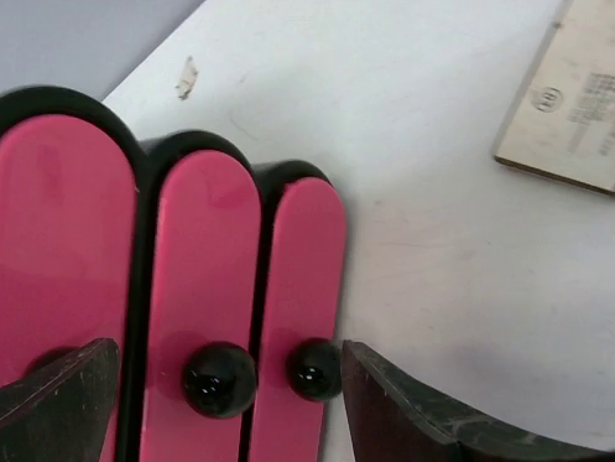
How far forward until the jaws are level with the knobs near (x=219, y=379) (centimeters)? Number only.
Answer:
1.6
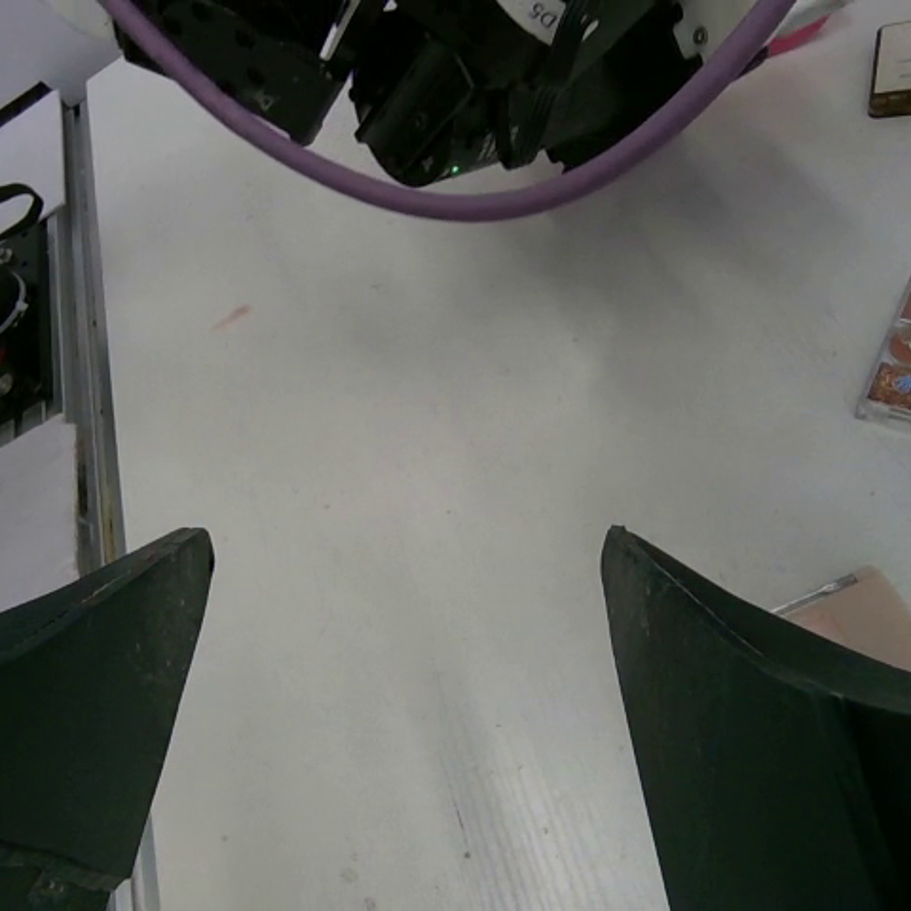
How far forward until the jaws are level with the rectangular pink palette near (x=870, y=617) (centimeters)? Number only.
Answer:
4.9
